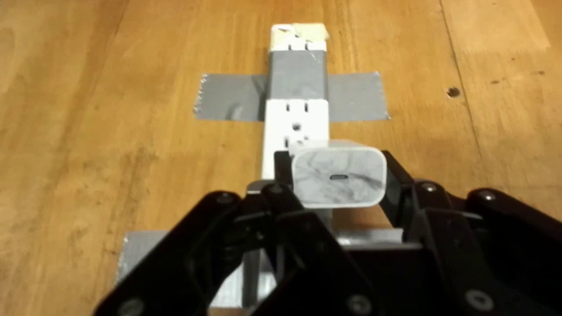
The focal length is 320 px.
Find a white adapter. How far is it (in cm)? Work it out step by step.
Position in the image: (339, 195)
Endpoints: (292, 174), (386, 174)
Apparent size = 386 - 292 = 94 px
Physical size ≈ 4.3 cm
Distance from the camera = focal length * physical size / apparent size = 320 * 4.3 / 94 = 14.6 cm
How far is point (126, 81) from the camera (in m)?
0.293
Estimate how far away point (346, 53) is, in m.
0.299
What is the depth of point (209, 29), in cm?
32.2
